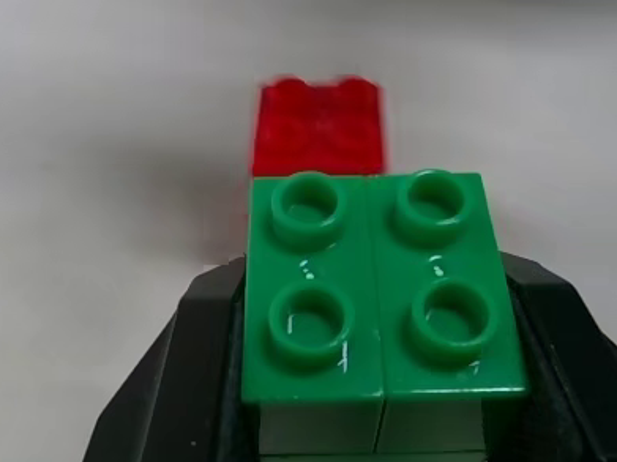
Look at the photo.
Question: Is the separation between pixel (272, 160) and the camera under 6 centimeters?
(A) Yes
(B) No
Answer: B

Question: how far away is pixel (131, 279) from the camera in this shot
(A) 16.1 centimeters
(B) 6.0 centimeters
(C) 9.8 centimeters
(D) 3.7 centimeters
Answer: A

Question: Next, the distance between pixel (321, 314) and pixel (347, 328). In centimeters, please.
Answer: 0.5 centimeters.

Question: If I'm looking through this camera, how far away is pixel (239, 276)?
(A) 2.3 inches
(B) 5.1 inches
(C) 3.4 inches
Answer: C

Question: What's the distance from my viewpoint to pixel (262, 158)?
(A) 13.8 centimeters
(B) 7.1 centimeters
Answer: A

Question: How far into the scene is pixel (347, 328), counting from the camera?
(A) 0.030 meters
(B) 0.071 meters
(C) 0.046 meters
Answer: B

